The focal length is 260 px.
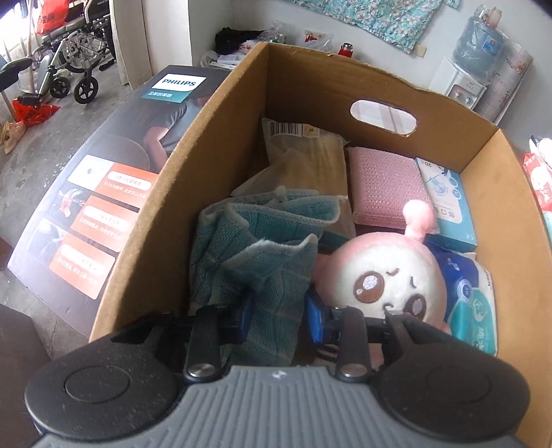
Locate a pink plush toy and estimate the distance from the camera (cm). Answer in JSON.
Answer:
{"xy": [383, 276], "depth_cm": 14.8}

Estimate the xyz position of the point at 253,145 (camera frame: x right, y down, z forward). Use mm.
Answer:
(-26, -91, 250)

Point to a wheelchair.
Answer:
(69, 65)

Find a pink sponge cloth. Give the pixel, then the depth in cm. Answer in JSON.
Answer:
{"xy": [383, 186], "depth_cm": 23.3}

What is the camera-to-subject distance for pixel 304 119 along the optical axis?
0.886 feet

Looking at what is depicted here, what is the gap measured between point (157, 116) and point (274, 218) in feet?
1.154

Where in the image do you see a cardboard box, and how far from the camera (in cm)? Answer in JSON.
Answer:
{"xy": [214, 145], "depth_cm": 15.0}

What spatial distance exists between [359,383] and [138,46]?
5.075 ft

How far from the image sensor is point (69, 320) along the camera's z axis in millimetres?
208

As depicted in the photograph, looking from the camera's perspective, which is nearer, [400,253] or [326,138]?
[400,253]

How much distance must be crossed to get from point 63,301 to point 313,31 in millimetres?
1786

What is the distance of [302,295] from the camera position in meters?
0.143

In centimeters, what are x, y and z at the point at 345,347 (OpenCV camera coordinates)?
(2.0, 3.4, 7.1)

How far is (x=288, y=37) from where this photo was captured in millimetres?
1323

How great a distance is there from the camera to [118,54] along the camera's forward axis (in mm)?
893

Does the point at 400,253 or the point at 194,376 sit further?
the point at 400,253

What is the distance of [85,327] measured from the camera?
0.210m

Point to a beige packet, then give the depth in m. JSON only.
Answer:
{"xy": [311, 152], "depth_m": 0.231}

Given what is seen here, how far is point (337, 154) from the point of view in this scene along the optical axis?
237 mm

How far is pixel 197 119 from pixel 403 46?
5.686 feet

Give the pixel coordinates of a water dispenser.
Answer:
[462, 83]

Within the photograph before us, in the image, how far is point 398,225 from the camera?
22.2 cm
